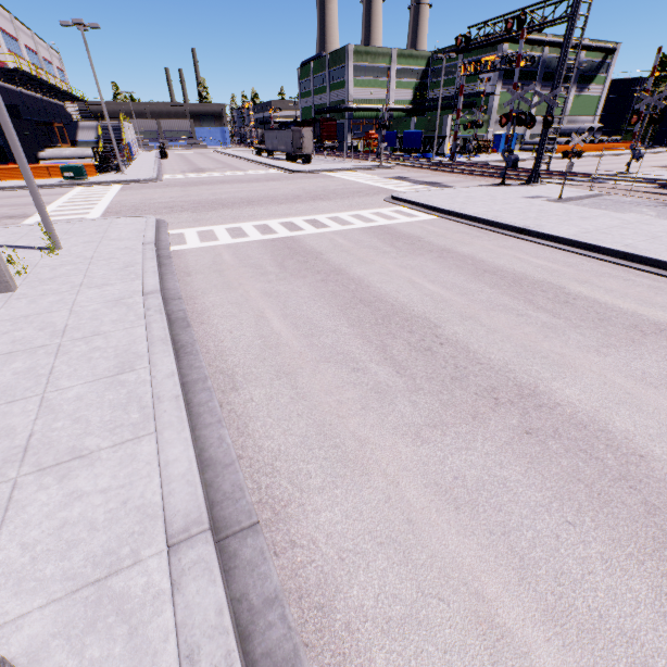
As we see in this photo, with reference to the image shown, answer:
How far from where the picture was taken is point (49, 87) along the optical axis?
38265 mm

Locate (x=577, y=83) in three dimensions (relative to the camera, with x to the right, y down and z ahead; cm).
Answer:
(3929, -4037, 5492)

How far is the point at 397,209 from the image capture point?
1635 cm

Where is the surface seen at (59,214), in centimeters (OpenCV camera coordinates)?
(-1289, -561, 1644)

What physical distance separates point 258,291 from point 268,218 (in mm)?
8004

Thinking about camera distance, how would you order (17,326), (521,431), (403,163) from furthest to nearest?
(403,163) > (17,326) > (521,431)

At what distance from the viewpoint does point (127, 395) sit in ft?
14.8

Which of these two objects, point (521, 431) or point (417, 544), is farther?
point (521, 431)

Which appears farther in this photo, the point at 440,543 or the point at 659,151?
the point at 659,151

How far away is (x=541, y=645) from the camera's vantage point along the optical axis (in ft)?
8.08

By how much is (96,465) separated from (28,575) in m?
1.01

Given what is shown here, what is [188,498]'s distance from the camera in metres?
3.20

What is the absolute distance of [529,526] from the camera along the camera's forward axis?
3196 millimetres

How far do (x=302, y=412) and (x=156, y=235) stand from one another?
35.7ft

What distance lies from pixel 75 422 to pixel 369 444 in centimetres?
345

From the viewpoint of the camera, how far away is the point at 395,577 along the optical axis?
2.86 metres

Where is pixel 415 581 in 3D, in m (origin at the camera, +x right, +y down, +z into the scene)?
(0.67, 2.01, 2.83)

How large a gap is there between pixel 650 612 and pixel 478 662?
4.64 ft

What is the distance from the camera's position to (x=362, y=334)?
6.28 m

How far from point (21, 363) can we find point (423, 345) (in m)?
6.17

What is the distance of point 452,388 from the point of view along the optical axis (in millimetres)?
4911

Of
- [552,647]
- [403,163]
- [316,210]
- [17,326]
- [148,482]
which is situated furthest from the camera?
[403,163]

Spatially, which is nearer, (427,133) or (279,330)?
(279,330)
